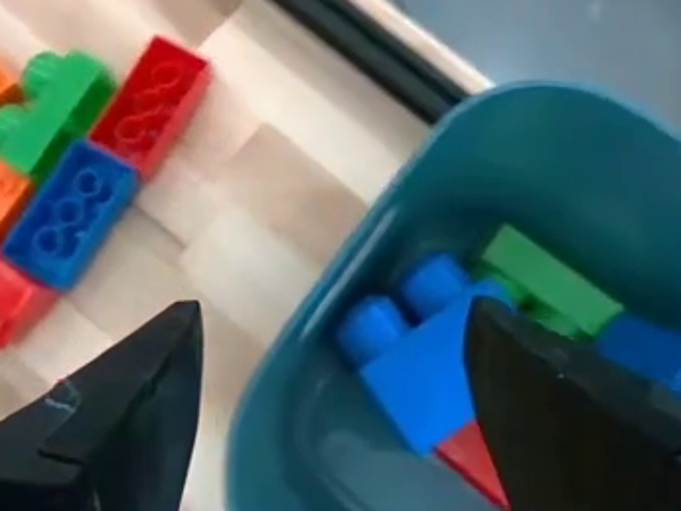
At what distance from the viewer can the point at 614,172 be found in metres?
0.239

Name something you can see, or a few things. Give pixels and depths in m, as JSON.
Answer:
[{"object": "teal tub", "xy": [330, 287], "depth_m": 0.200}]

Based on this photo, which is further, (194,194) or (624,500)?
(194,194)

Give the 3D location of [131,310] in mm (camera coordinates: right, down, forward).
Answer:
(-100, 26, 301)

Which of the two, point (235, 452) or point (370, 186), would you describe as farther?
point (370, 186)

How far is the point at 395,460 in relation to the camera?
29.9cm

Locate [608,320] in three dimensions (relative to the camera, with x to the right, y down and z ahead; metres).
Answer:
(0.115, 0.028, 0.289)

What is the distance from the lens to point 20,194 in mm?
286

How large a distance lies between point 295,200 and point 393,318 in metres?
0.096

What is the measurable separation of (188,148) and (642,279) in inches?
8.56

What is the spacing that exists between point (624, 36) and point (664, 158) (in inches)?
49.74

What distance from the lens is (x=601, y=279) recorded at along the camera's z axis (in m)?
0.302

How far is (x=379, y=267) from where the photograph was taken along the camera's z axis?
11.42 inches

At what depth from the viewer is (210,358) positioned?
30.1 cm

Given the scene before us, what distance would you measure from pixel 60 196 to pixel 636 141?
240 mm

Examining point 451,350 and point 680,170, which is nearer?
point 680,170

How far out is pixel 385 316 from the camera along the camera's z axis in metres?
0.249

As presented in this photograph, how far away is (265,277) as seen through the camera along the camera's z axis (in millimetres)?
311
